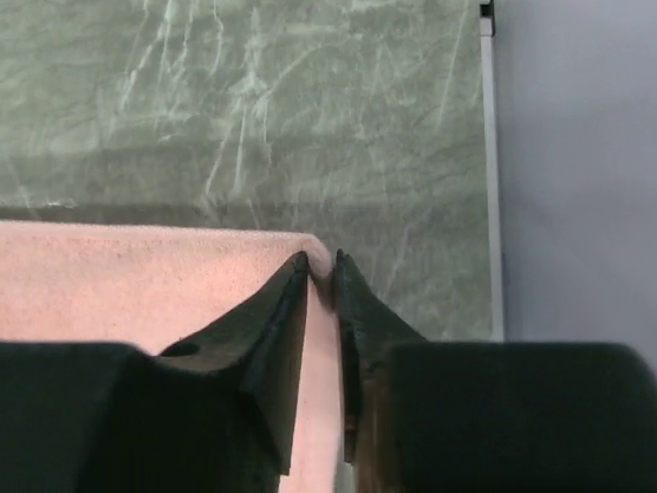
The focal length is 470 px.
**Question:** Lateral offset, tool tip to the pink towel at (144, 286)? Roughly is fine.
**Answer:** left by 7 centimeters

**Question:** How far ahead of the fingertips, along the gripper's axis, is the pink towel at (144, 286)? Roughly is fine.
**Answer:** 1 centimeter

